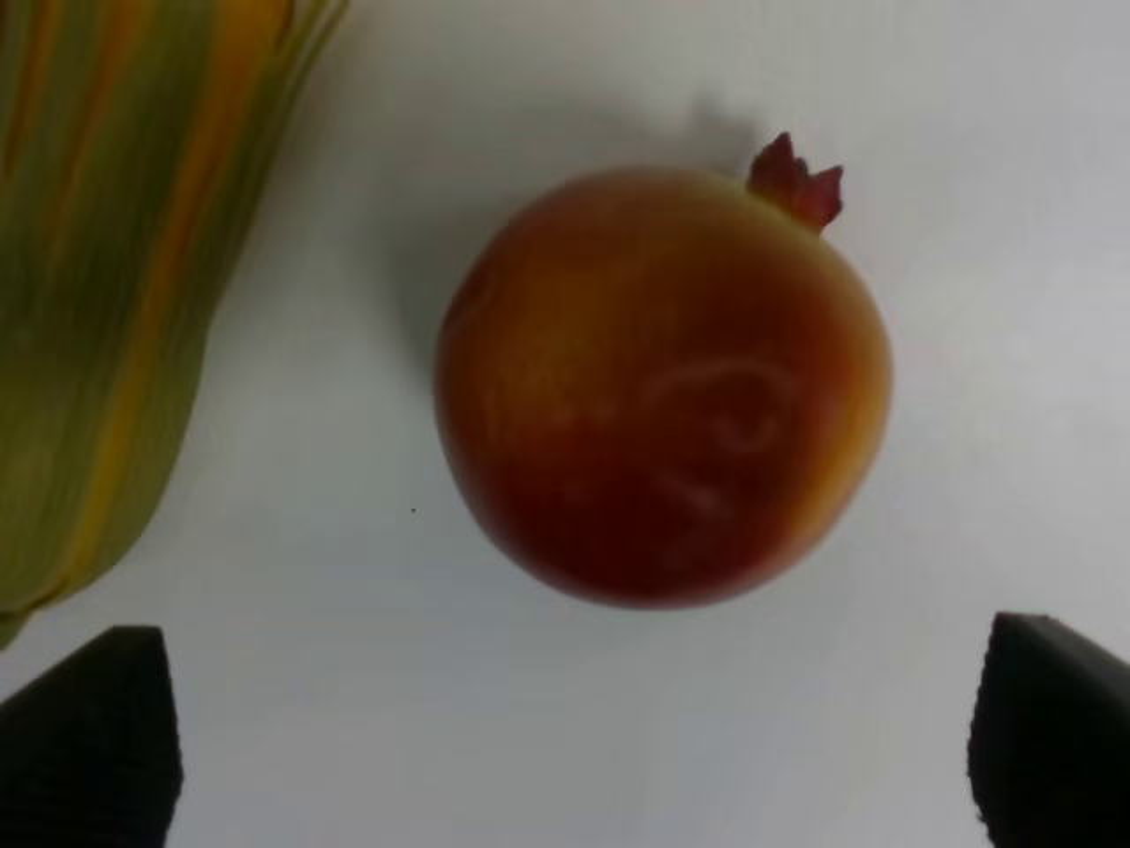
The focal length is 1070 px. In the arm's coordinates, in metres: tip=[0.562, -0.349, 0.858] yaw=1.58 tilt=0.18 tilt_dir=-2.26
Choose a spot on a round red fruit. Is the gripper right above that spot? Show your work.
Round red fruit: pixel (662, 384)
Going straight down, the gripper lands at: (616, 544)
Offset right in the picture ≈ 0.006 m
Offset up in the picture ≈ 0.025 m
Picture right, in the arm's axes = (cos(yaw), sin(yaw)) = (cos(1.58), sin(1.58)) = (-0.009, 1.000)
Picture up, in the arm's axes = (-sin(yaw), cos(yaw)) = (-1.000, -0.009)
Move = offset right * picture right + offset up * picture up = 0.006 * (-0.009, 1.000) + 0.025 * (-1.000, -0.009) = (-0.025, 0.006) m
Goal = tip + move = (0.562, -0.349) + (-0.025, 0.006) = (0.537, -0.343) m
Length of the move = sqrt((-0.025)^2 + 0.006^2) = 0.026 m
Lined up (within 0.02 m)? 0.026 >= 0.02, so no
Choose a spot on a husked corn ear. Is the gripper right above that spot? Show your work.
Husked corn ear: pixel (122, 267)
Going straight down, the gripper lands at: (616, 544)
Offset right in the picture ≈ -0.093 m
Offset up in the picture ≈ 0.035 m
Picture right, in the arm's axes = (cos(yaw), sin(yaw)) = (cos(1.58), sin(1.58)) = (-0.009, 1.000)
Picture up, in the arm's axes = (-sin(yaw), cos(yaw)) = (-1.000, -0.009)
Move = offset right * picture right + offset up * picture up = -0.093 * (-0.009, 1.000) + 0.035 * (-1.000, -0.009) = (-0.034, -0.093) m
Goal = tip + move = (0.562, -0.349) + (-0.034, -0.093) = (0.528, -0.442) m
Length of the move = sqrt((-0.034)^2 + (-0.093)^2) = 0.099 m
Lined up (within 0.02 m)? 0.099 >= 0.02, so no
